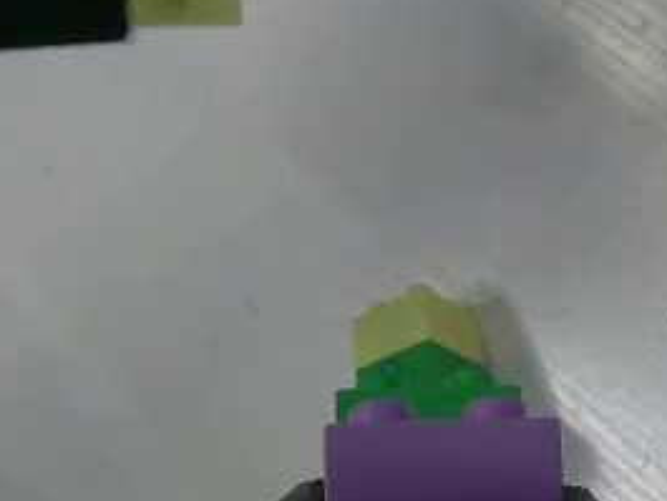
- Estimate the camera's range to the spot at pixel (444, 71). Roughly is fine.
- 36 cm.
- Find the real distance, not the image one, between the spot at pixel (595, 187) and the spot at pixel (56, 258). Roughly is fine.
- 28 cm.
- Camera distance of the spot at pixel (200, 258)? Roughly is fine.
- 43 cm.
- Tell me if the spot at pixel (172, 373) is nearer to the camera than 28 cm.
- No.
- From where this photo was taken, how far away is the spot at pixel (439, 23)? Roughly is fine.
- 36 cm.
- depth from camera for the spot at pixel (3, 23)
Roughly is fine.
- 21 cm.
